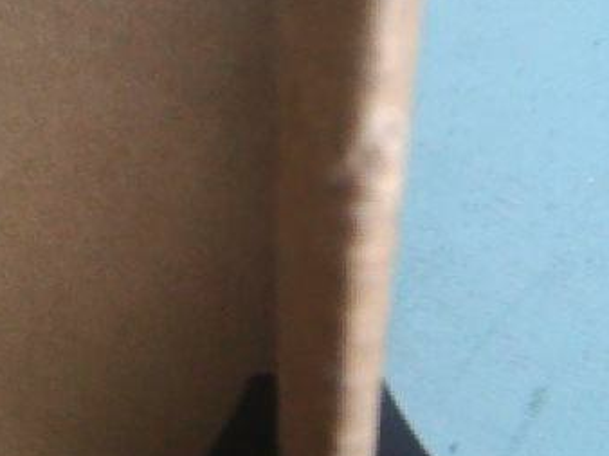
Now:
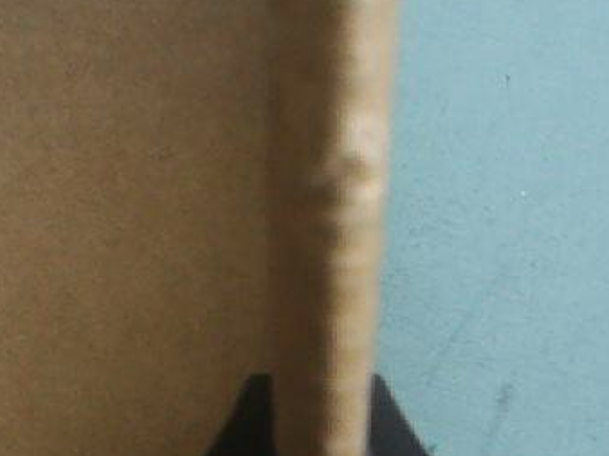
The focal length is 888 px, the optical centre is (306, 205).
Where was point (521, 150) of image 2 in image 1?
[593, 129]
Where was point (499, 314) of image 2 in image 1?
[545, 310]
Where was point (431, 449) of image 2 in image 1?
[448, 450]
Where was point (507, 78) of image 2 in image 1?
[589, 43]
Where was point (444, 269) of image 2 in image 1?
[492, 253]
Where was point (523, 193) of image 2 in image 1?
[588, 178]
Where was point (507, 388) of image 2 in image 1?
[541, 391]
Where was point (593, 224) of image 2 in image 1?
out of view
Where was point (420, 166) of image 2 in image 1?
[481, 132]
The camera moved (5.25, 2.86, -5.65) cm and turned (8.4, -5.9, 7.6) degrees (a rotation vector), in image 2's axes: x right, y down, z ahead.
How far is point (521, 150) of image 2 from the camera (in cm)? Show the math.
Match in image 1: (593, 129)
Lens distortion: small
Corrected for the turn = (593, 129) rotated by (-8.4, 5.9, -7.6) degrees = (691, 214)
Shift in x = 691 - 521 = 170 px
Pixels from centre = 691 - 306 = 385 px
Depth = (focal length * move right - pixels from centre * move ahead) / shift = (888 * 5.25 - 385 * (-5.65)) / 170 = (4662 - (-2175.25)) / 170 = 6837.25 / 170 = 40.2 cm
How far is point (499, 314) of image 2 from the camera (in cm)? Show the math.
Match in image 1: (545, 310)
Lens distortion: small
Corrected for the turn = (545, 310) rotated by (-8.4, 5.9, -7.6) degrees = (676, 410)
Shift in x = 676 - 499 = 177 px
Pixels from centre = 676 - 306 = 370 px
Depth = (focal length * move right - pixels from centre * move ahead) / shift = (888 * 5.25 - 370 * (-5.65)) / 177 = (4662 - (-2090.5)) / 177 = 6752.5 / 177 = 38.1 cm
